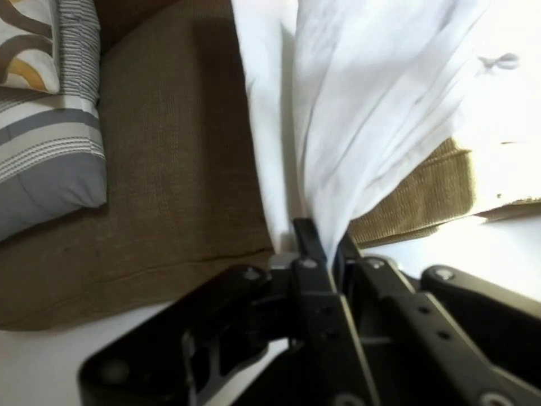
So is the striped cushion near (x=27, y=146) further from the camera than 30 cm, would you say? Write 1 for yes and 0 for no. 1
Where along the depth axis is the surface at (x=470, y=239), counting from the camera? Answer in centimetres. 58.9
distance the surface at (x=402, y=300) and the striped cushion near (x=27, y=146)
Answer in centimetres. 59.2
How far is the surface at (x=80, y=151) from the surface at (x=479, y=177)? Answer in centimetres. 50.8
